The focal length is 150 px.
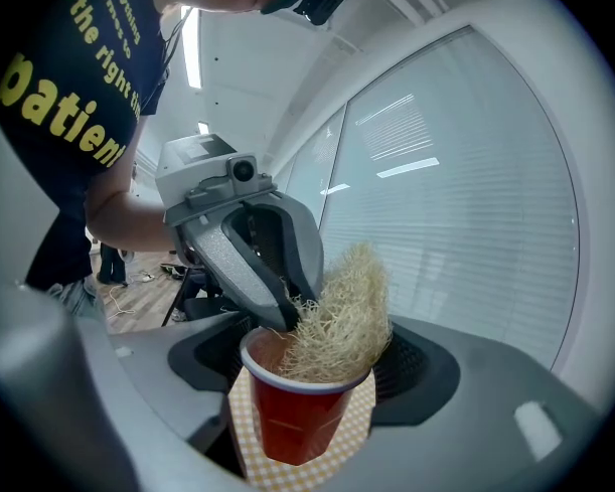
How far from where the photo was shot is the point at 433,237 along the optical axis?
0.394 m

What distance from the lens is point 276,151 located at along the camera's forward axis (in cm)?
406.8

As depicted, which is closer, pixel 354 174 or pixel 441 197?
pixel 441 197

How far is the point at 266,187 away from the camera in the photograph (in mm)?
132

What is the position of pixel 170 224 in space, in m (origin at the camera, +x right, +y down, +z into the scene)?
(-0.114, -0.017, 0.102)

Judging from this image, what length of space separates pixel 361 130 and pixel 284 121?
3.021 m

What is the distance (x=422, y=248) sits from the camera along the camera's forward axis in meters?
0.422

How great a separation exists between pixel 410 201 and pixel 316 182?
911mm

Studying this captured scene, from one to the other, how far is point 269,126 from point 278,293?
13.810 ft

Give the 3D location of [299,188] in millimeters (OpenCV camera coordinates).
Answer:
(-92, -645, 1644)

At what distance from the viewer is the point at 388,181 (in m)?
0.589

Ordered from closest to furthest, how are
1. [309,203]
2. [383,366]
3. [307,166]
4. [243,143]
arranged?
1. [383,366]
2. [309,203]
3. [307,166]
4. [243,143]

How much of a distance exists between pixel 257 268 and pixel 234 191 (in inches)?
2.98

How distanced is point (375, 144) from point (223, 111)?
12.248 ft

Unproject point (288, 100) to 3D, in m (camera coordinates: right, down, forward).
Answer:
(-0.378, -2.757, 2.191)

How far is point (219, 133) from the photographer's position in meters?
3.221

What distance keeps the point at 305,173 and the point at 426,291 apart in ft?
5.121

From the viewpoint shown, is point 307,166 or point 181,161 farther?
point 307,166

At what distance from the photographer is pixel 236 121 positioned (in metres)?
2.808

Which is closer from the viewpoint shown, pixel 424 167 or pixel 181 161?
pixel 181 161

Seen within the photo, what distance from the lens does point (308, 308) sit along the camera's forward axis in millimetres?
83

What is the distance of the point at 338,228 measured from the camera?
2.799 ft

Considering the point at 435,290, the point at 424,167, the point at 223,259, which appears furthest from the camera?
the point at 424,167
